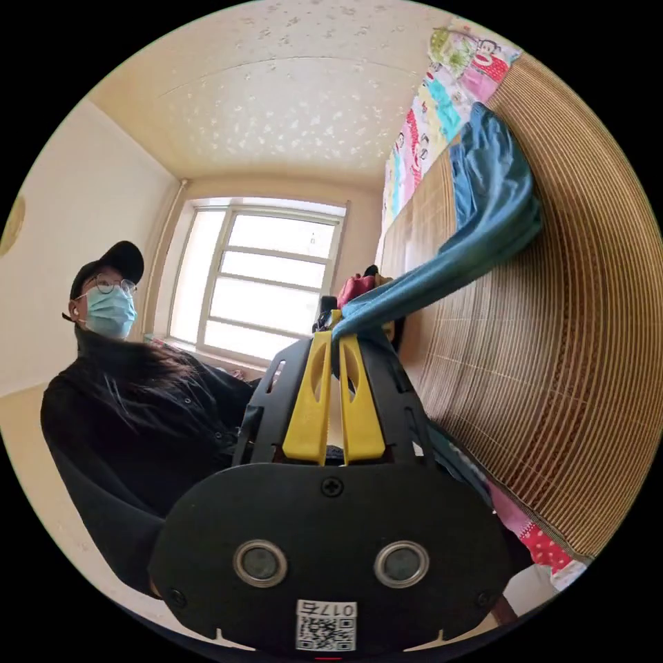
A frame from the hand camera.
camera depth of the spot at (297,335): 229.3 cm.
